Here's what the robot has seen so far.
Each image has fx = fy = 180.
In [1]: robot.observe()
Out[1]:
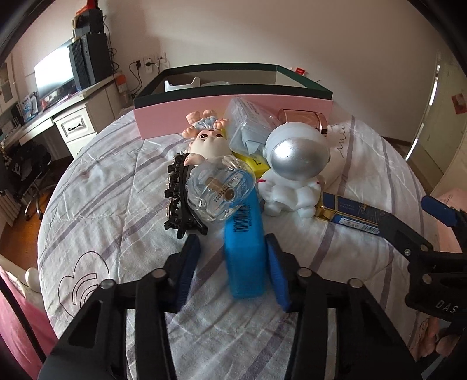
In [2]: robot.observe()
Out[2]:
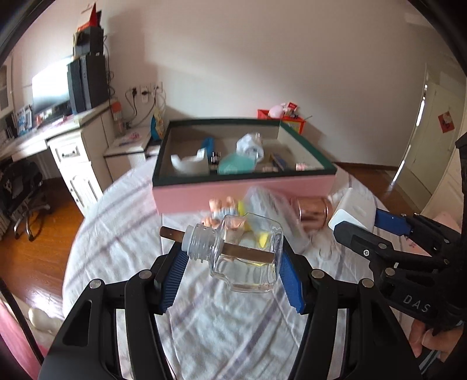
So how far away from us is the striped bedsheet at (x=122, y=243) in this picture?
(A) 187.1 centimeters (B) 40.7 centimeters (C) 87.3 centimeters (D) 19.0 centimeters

(D)

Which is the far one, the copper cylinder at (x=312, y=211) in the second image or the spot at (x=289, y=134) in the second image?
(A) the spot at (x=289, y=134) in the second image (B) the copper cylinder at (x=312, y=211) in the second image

(A)

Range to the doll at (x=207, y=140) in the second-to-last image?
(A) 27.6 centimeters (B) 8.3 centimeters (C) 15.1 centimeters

(C)

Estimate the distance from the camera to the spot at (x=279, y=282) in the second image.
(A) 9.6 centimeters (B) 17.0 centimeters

(B)

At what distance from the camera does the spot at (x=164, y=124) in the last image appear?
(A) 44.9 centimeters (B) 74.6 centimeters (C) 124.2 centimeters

(C)

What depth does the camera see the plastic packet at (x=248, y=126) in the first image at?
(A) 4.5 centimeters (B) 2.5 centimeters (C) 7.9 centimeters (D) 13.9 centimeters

(D)

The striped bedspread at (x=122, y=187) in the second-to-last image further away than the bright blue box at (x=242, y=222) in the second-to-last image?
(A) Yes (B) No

(A)

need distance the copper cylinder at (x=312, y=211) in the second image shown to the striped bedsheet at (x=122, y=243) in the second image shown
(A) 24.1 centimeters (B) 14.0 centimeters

(A)

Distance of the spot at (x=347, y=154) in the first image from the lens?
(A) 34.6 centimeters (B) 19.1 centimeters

(B)

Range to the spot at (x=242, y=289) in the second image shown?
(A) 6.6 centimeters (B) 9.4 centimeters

(B)

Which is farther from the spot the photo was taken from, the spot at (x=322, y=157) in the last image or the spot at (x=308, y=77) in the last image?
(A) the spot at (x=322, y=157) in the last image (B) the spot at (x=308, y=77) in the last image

(B)

